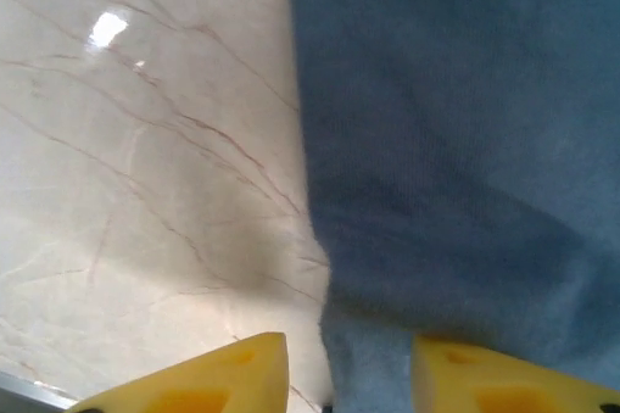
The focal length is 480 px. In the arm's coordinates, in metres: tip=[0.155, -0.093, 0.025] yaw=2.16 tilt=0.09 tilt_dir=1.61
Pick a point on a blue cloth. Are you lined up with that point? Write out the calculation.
Blue cloth: pixel (520, 48)
Where the gripper would land: (343, 309)
Error right in the image ≈ 0.029 m
Error up in the image ≈ 0.056 m
Image right, in the arm's axes = (cos(yaw), sin(yaw)) = (cos(2.16), sin(2.16)) = (-0.556, 0.831)
Image up, in the arm's axes = (-sin(yaw), cos(yaw)) = (-0.831, -0.556)
Move = error right × image right + error up × image up = 0.029 × (-0.556, 0.831) + 0.056 × (-0.831, -0.556) = (-0.063, -0.007) m
New position = tip + move = (0.155, -0.093) + (-0.063, -0.007) = (0.092, -0.100) m
Length of the move = √((-0.063)² + (-0.007)²) = 0.063 m
Lined up (within 0.02 m)? 0.063 ≥ 0.02, so no
